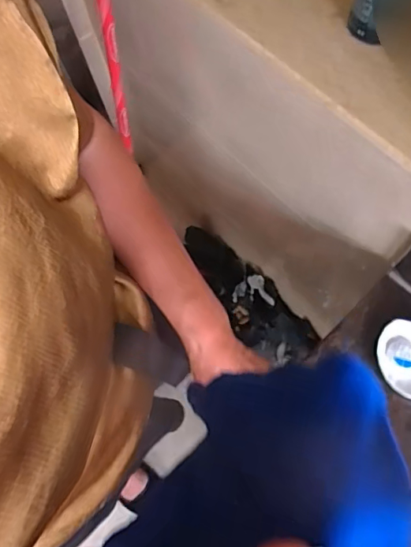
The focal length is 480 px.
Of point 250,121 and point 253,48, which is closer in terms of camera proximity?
point 253,48

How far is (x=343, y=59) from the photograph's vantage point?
49.9 centimetres

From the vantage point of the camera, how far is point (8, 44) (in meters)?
0.221

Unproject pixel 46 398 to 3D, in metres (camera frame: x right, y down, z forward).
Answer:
(-0.082, 0.063, 0.261)

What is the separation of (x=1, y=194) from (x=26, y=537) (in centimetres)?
17.9

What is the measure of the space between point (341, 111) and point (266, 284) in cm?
68.2

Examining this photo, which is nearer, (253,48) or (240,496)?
(240,496)

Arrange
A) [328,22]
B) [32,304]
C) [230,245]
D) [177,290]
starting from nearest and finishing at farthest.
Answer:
[32,304] < [177,290] < [328,22] < [230,245]

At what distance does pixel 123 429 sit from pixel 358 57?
0.439 meters

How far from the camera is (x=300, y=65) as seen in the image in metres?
0.495

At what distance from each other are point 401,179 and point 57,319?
0.388m

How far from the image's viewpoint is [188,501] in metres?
0.269

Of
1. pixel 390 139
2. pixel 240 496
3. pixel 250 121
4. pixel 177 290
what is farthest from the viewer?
pixel 250 121

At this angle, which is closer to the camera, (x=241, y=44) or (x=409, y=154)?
(x=409, y=154)

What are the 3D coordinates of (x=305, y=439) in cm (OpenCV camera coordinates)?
(5.3, 8.4, 26.3)

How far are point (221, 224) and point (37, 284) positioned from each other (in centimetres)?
92.5

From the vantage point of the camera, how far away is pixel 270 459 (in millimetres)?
268

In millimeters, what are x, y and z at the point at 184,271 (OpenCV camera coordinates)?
(-18, -5, 425)

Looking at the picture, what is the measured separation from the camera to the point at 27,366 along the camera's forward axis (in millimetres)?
234

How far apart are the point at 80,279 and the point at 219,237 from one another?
37.52 inches

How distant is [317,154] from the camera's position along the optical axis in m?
0.608

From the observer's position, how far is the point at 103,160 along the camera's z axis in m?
0.380

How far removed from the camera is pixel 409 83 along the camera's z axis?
48.4 cm
